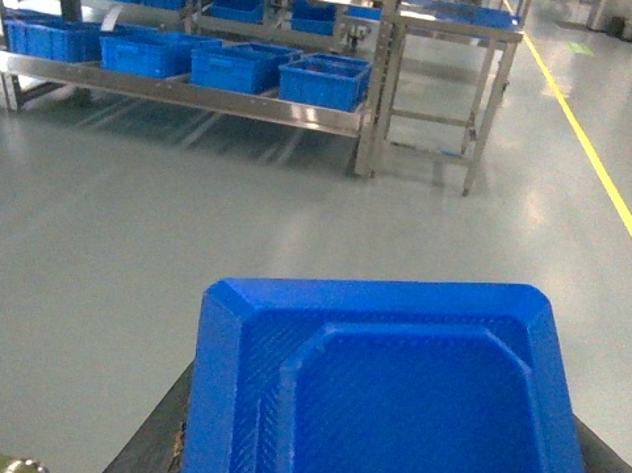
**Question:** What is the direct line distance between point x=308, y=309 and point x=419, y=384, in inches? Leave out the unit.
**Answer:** 0.7

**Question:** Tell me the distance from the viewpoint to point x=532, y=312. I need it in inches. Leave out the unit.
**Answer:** 2.7

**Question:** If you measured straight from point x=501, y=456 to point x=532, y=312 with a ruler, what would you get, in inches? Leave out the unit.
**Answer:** 0.7

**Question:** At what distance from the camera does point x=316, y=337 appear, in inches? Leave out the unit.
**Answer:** 2.6

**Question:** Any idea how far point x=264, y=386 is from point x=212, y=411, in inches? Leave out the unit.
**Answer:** 0.3

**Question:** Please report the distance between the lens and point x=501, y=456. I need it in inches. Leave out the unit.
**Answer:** 2.5

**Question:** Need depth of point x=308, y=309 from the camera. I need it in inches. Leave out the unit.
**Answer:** 2.6

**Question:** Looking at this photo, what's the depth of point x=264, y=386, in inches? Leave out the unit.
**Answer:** 2.5

